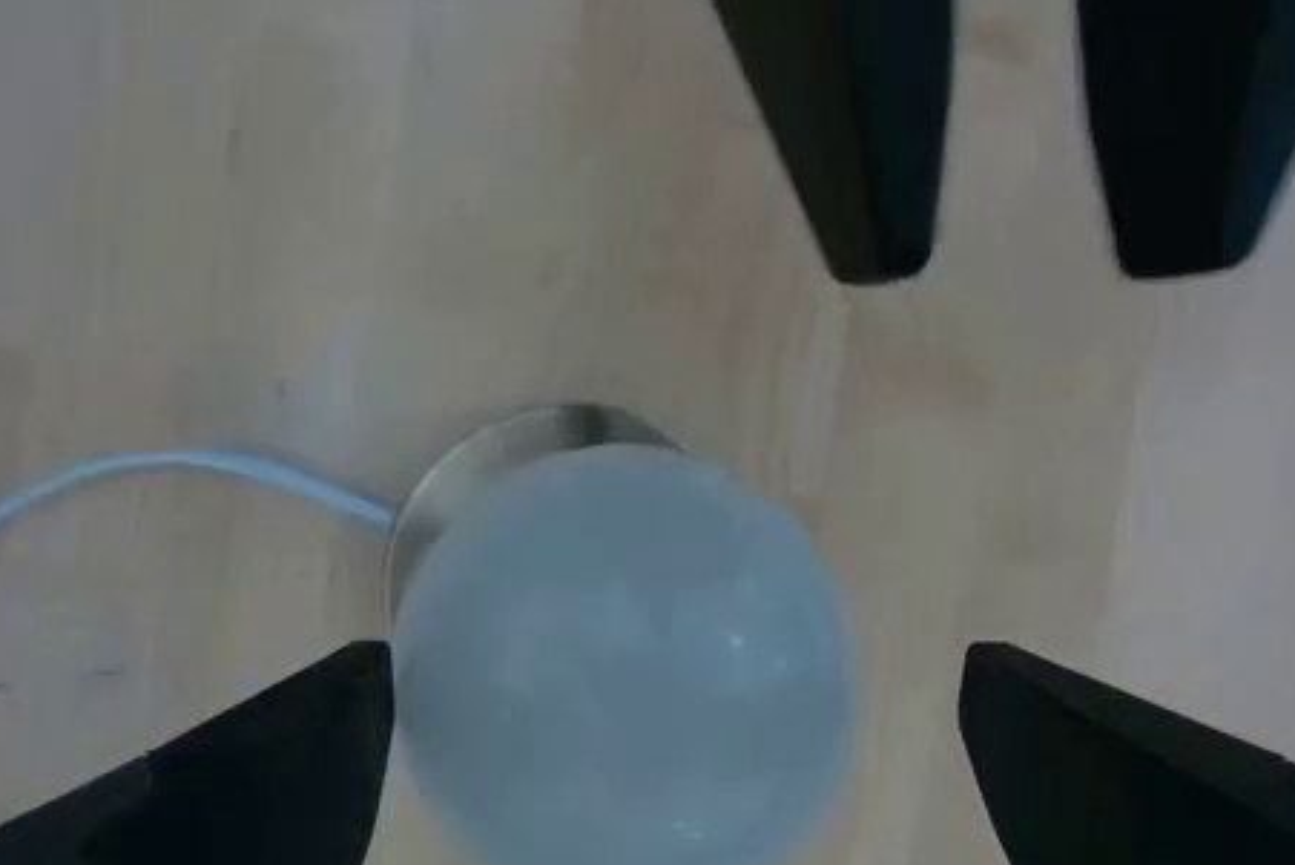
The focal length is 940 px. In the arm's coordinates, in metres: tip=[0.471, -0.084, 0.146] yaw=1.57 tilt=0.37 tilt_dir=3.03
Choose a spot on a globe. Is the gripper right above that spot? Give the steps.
Globe: at (624, 682)
Where the gripper would land: (677, 670)
Gap right in the picture ≈ -0.007 m
Gap up in the picture ≈ -0.001 m
Picture right, in the arm's axes = (cos(yaw), sin(yaw)) = (cos(1.57), sin(1.57)) = (0.001, 1.000)
Picture up, in the arm's axes = (-sin(yaw), cos(yaw)) = (-1.000, 0.001)
Move = gap right * picture right + gap up * picture up = -0.007 * (0.001, 1.000) + (-0.001) * (-1.000, 0.001) = (0.001, -0.007) m
New position = tip + move = (0.471, -0.084) + (0.001, -0.007) = (0.472, -0.091) m
Length of the move = sqrt(0.001^2 + (-0.007)^2) = 0.007 m
Lined up (within 0.02 m)? 0.007 < 0.02, so yes
